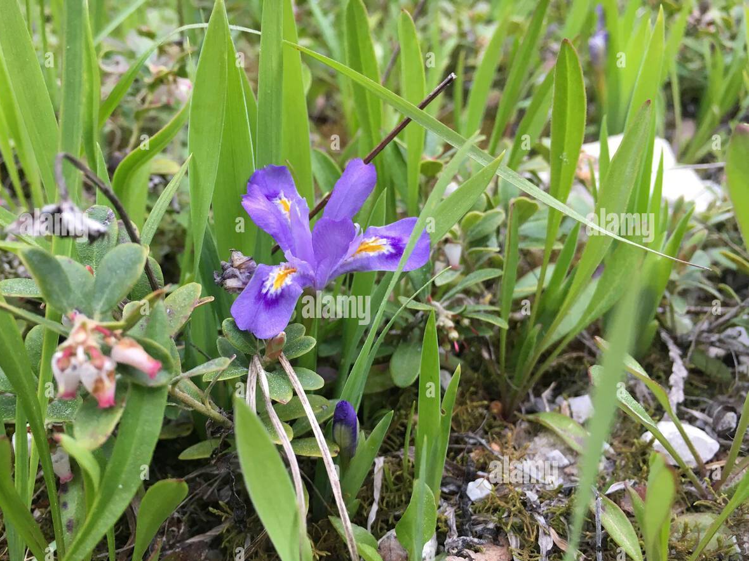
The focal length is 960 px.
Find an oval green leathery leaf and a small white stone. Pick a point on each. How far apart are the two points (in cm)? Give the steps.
Oval green leathery leaf: pixel (366, 549), depth ≈ 19.5 cm
Small white stone: pixel (680, 445), depth ≈ 23.9 cm
Difference across the image ≈ 8.1 cm
Depth difference = 23.9 - 19.5 = 4.4 cm
Straight-line distance = sqrt(difference across the image^2 + depth difference^2) = sqrt(8.1^2 + 4.4^2) = 9.2 cm
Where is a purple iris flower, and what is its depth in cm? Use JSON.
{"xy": [316, 245], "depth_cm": 20.8}
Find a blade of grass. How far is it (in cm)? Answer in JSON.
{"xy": [594, 440], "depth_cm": 15.6}
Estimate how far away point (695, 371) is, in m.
0.263
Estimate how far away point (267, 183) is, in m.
0.213
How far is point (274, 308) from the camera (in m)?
0.203
